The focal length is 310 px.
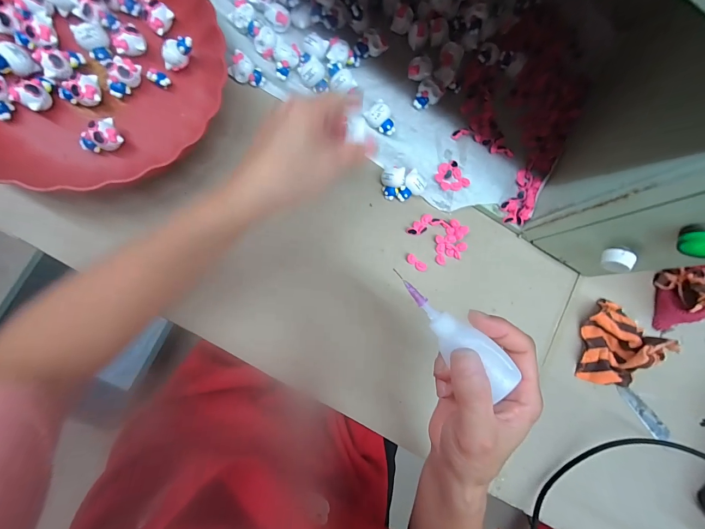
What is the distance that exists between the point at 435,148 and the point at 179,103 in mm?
275

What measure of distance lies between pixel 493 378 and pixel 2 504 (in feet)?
0.891

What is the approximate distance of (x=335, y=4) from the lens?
1.043ft

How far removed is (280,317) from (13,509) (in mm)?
206

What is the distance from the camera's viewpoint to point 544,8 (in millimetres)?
377

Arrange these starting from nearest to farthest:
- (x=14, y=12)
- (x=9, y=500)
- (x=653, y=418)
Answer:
(x=9, y=500) → (x=14, y=12) → (x=653, y=418)

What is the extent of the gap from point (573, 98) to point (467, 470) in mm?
428

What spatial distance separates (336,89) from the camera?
12.77 inches

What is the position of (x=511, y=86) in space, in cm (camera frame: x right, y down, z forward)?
(18.7, -20.9, 36.6)

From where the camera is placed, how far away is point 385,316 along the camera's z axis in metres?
0.344

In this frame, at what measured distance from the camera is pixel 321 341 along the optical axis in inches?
13.24

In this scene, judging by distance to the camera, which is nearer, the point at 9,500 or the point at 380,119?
the point at 9,500

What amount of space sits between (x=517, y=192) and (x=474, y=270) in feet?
0.333

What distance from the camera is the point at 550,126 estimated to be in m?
0.375

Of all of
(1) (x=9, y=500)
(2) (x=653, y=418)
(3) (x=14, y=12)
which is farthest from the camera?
(2) (x=653, y=418)

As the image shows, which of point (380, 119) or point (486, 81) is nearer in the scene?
point (380, 119)

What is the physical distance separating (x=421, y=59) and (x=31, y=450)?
1.475ft

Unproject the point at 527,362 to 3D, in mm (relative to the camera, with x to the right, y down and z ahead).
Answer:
(113, 64, 201)

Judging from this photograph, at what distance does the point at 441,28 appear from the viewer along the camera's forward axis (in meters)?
0.345

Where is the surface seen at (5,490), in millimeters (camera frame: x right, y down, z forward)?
(-178, 116, 158)

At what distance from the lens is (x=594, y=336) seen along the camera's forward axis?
0.367m

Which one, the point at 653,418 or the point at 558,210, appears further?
the point at 653,418

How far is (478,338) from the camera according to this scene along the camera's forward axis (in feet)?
0.650
